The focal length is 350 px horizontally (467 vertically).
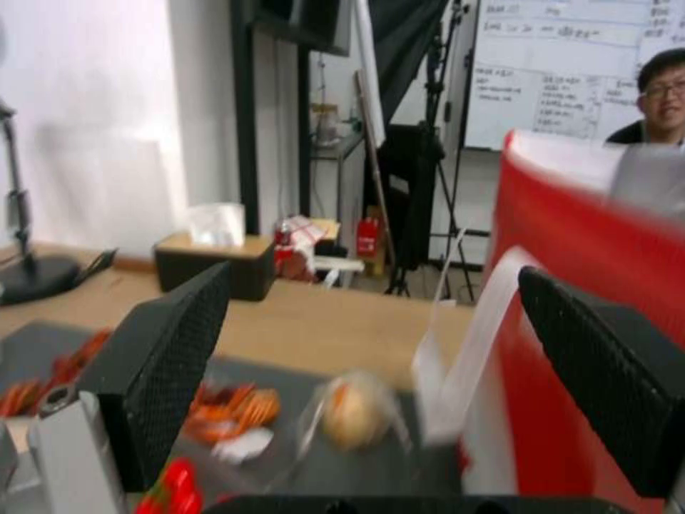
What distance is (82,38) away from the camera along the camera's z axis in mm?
717

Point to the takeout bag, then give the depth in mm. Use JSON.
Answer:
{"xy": [586, 235], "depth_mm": 157}

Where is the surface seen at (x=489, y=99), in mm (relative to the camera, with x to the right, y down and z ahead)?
(961, -794, 2274)

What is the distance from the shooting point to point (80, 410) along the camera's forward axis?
62mm

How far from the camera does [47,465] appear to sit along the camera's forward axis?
0.06 metres

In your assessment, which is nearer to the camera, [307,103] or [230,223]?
[230,223]

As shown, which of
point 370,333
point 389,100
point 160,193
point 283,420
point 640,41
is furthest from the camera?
point 640,41

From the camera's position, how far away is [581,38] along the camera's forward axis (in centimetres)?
211.0

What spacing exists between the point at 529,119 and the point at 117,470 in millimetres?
2642

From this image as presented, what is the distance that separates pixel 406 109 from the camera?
259.2cm

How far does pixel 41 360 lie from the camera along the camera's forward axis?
540 millimetres

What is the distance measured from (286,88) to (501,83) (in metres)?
1.67

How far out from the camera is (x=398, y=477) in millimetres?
397

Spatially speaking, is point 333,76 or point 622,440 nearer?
point 622,440

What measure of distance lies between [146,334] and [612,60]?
9.227 feet

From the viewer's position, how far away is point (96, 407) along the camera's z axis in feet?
0.21

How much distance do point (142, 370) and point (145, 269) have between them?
0.83m

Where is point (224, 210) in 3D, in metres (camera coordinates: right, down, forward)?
(-0.244, -0.075, 0.706)
